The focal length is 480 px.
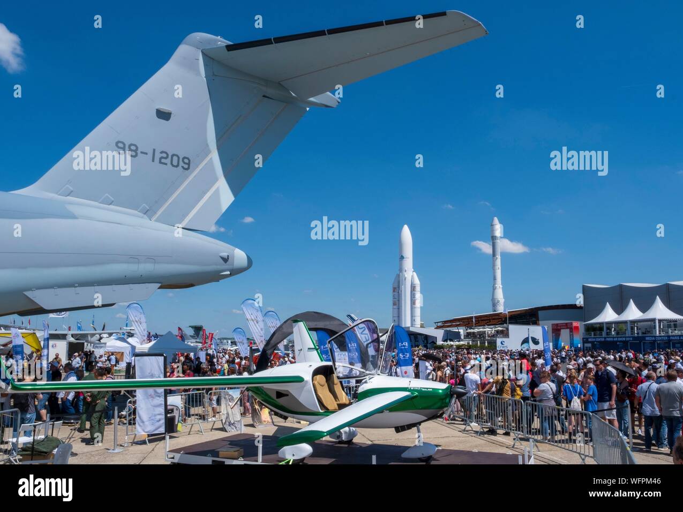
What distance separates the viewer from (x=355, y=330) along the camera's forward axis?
11298 millimetres

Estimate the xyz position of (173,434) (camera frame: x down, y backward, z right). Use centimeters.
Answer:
(466, -1245, -438)

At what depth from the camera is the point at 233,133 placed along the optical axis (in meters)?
8.47

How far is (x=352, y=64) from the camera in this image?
23.8 ft

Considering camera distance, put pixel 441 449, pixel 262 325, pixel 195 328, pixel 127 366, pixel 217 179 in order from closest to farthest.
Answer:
pixel 217 179 < pixel 441 449 < pixel 127 366 < pixel 262 325 < pixel 195 328

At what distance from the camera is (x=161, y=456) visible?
33.4 ft

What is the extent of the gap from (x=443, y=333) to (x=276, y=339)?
63.6 m

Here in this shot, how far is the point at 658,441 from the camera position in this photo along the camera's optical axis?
33.4 ft

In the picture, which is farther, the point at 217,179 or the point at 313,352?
the point at 313,352

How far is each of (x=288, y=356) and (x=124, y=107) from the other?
2125cm

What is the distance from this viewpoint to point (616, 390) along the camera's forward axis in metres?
11.8

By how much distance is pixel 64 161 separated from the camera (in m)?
7.09

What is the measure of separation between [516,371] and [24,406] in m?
14.3

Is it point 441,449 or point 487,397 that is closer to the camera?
point 441,449

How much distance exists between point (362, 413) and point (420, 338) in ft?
221

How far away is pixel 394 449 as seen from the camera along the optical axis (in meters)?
10.4

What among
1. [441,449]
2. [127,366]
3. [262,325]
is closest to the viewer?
[441,449]

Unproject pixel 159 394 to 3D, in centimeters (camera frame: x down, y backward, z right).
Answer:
(346, -1189, -452)

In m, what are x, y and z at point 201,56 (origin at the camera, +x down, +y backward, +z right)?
(-3.37, -8.07, -2.36)

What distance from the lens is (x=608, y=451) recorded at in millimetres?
7654

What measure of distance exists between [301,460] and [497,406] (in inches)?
234

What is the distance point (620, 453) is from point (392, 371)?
14.9 m

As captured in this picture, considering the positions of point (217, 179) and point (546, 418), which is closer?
point (217, 179)
